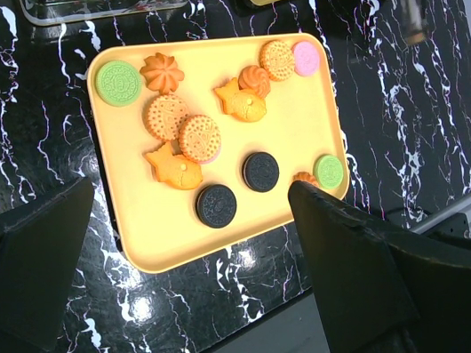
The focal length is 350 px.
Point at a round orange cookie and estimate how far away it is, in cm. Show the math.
Position in the image: (199, 137)
Edges: (200, 116), (200, 162)
Apparent size = 162 − 116 = 46 px
True size ≈ 4.7 cm
Distance = focal length × true size ÷ apparent size = 350 × 4.7 ÷ 46 = 35.8 cm
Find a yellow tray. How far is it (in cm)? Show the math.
Position in the image: (163, 235)
Edges: (200, 40), (241, 240)
Apparent size = √((241 − 200)² + (240 − 40)²) = 204 px
True size ≈ 22.2 cm
Distance = focal length × true size ÷ apparent size = 350 × 22.2 ÷ 204 = 38.1 cm
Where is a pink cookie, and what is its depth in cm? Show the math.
Position in the image: (306, 52)
Edges: (305, 41), (308, 75)
Apparent size = √((308 − 305)² + (75 − 41)²) = 34 px
True size ≈ 4.4 cm
Distance = focal length × true size ÷ apparent size = 350 × 4.4 ÷ 34 = 45.3 cm
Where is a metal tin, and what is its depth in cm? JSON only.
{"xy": [43, 10], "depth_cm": 29.2}
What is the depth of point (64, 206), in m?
0.116
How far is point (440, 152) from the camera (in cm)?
57.3
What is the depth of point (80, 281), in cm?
31.4
